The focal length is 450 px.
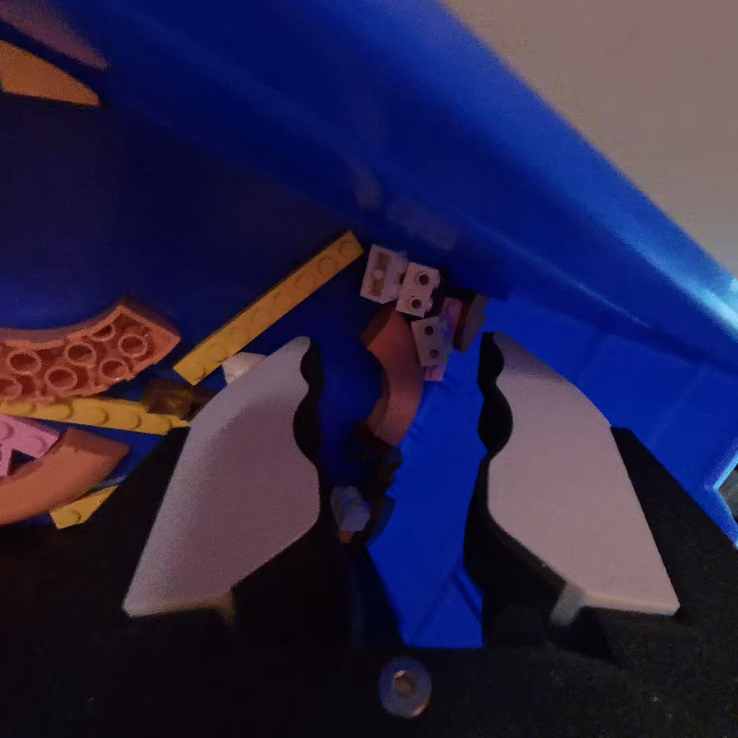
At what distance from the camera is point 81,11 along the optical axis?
0.057 metres

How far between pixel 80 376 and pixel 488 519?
11.1cm

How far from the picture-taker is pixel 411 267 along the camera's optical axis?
13.8 cm

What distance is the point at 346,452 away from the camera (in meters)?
0.169

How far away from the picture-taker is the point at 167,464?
86 mm

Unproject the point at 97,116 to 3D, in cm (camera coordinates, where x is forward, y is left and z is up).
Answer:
(10.8, 6.0, 5.6)

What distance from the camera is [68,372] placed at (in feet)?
0.411

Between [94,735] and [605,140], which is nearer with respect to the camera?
[94,735]

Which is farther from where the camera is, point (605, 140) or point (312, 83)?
point (605, 140)

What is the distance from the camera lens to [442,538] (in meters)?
0.156

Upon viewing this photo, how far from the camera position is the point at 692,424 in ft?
0.322

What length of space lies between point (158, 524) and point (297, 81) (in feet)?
0.216

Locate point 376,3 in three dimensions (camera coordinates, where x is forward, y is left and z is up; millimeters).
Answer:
(30, -1, 24)

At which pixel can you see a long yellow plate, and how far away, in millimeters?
(271, 309), 134 millimeters

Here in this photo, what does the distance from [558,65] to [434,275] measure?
75 millimetres

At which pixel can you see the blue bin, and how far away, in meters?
(277, 42), 0.039 meters

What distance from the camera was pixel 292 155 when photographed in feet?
0.281

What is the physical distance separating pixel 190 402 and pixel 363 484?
0.236ft
